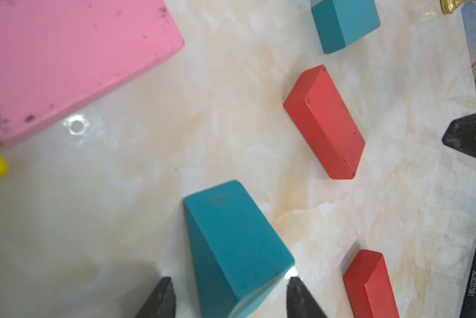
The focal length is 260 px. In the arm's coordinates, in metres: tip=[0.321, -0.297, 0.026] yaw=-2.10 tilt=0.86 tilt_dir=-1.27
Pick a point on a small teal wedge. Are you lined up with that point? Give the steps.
Small teal wedge: pixel (234, 249)
Where the gripper would land, going straight down: (232, 293)
Gap right in the picture ≈ -0.001 m
Gap up in the picture ≈ 0.016 m
Picture right, in the arm's axes = (cos(yaw), sin(yaw)) = (cos(-2.10), sin(-2.10)) = (-0.505, -0.863)
Picture up, in the arm's axes = (-sin(yaw), cos(yaw)) = (0.863, -0.505)
Move = gap right · picture right + gap up · picture up = -0.001 · (-0.505, -0.863) + 0.016 · (0.863, -0.505) = (0.014, -0.007) m
Target = tip + move = (0.321, -0.297) + (0.014, -0.007) = (0.335, -0.304) m
Length of the move = √(0.014² + (-0.007)²) = 0.016 m
Lined up (within 0.02 m)? 0.016 < 0.02, so yes
